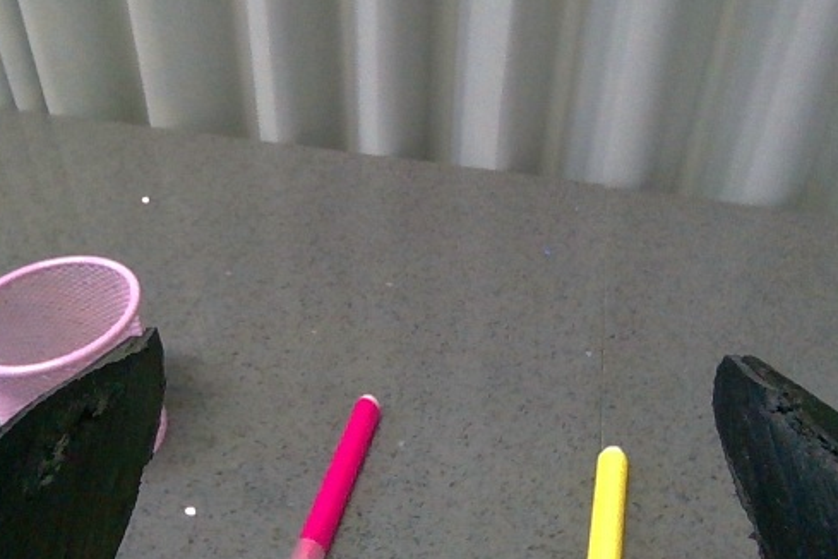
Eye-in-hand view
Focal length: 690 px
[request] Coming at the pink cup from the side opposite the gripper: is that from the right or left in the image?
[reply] left
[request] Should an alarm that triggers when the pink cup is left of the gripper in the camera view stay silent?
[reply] no
